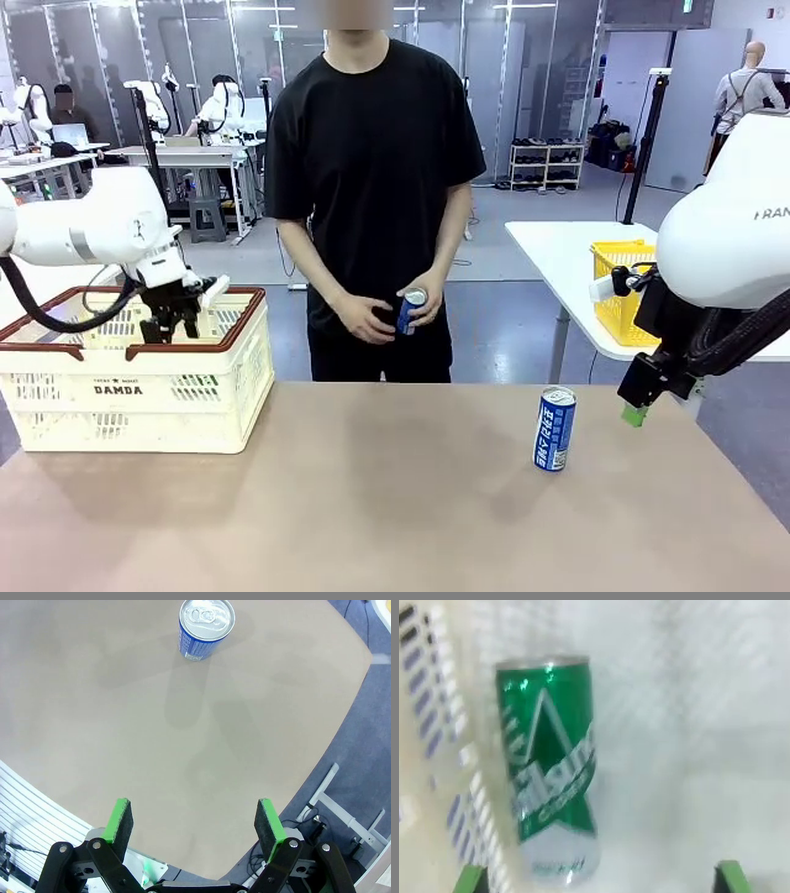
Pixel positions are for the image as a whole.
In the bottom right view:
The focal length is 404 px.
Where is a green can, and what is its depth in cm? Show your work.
Position in the image: (549, 766)
Edges: (508, 775), (594, 767)
Apparent span = sqrt((594 - 508)^2 + (775 - 767)^2) = 86 px
Physical span ≈ 4.6 cm
Distance = focal length * physical span / apparent span = 404 * 4.6 / 86 = 21.6 cm
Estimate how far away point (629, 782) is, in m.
0.255
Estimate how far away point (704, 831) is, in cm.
26.1
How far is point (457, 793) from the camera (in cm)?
22.0
